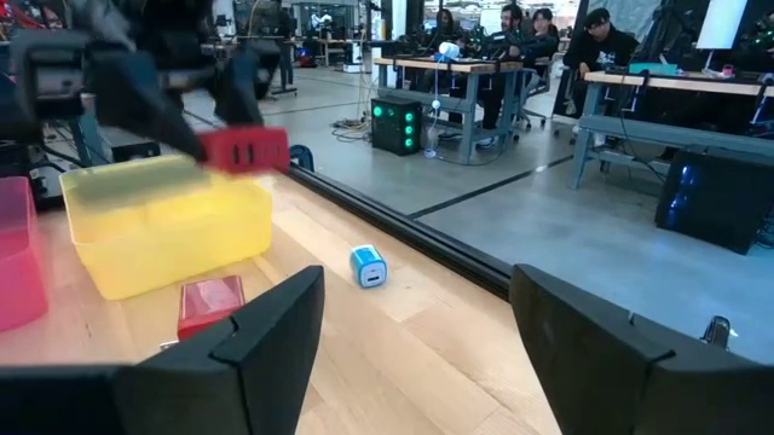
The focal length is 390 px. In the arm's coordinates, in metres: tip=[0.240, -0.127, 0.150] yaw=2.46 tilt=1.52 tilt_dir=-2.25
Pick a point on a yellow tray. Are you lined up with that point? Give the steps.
Yellow tray: at (143, 247)
Going straight down, the gripper lands: below the image
Gap right in the image: about -0.247 m
Gap up in the image: about 0.240 m
Image right, in the arm's axes = (cos(yaw), sin(yaw)) = (cos(2.46), sin(2.46)) = (-0.777, 0.630)
Image up, in the arm's axes = (-sin(yaw), cos(yaw)) = (-0.630, -0.777)
Move = gap right * image right + gap up * image up = -0.247 * (-0.777, 0.630) + 0.240 * (-0.630, -0.777) = (0.041, -0.342) m
Goal = tip + move = (0.240, -0.127) + (0.041, -0.342) = (0.281, -0.469) m
Distance to move = sqrt(0.041^2 + (-0.342)^2) = 0.344 m
Lined up (within 0.02 m)? 0.344 >= 0.02, so no
